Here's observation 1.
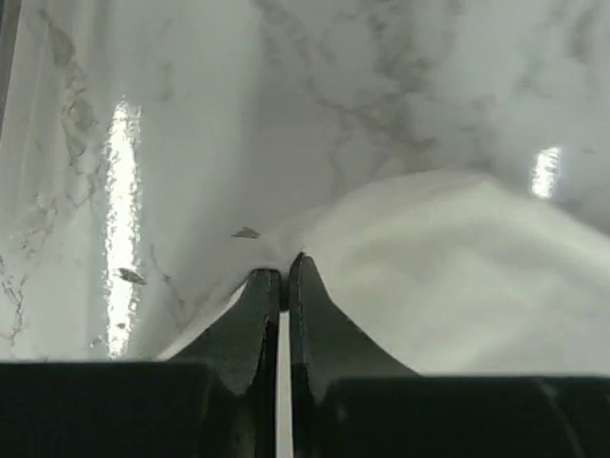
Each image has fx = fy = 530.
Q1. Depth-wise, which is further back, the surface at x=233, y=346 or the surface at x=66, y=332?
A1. the surface at x=66, y=332

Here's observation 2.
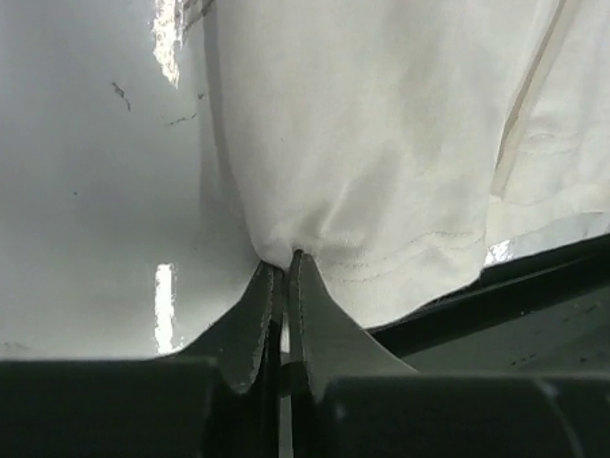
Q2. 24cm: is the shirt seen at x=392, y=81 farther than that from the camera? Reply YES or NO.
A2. NO

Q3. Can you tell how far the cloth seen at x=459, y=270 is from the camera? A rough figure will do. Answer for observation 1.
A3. 30cm

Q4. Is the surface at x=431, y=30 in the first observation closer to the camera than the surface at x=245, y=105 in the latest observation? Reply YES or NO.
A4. NO

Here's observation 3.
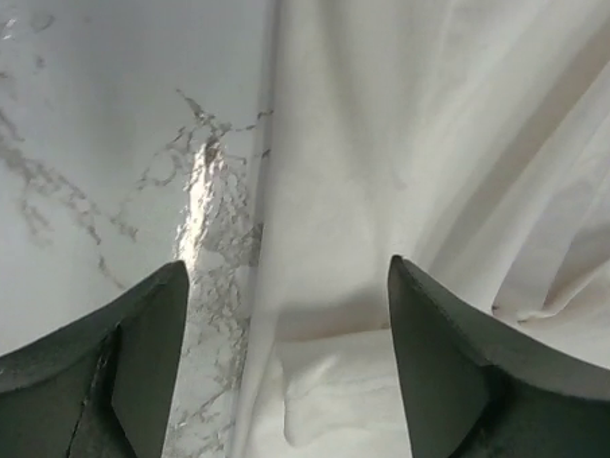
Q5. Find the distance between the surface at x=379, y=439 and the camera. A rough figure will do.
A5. 30cm

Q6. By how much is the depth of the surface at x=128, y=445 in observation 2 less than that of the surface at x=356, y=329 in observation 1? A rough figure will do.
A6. 6cm

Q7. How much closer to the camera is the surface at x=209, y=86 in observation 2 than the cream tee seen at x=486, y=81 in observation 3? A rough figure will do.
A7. 10cm

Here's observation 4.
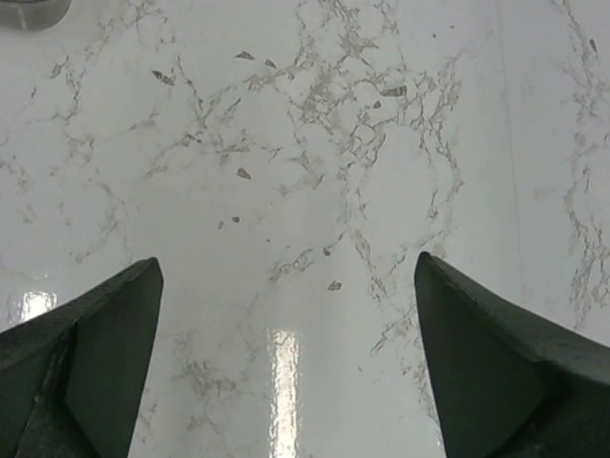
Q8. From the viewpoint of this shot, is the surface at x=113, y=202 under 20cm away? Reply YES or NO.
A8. NO

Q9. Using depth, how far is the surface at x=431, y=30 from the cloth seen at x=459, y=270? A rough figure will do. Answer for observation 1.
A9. 13cm

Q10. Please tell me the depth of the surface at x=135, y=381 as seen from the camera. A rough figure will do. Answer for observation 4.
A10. 12cm

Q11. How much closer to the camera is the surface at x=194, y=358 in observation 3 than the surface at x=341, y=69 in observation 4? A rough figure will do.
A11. 19cm

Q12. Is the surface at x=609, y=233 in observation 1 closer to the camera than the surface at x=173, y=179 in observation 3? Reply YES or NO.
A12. NO

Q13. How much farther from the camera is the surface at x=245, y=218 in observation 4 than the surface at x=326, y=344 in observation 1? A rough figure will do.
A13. 29cm

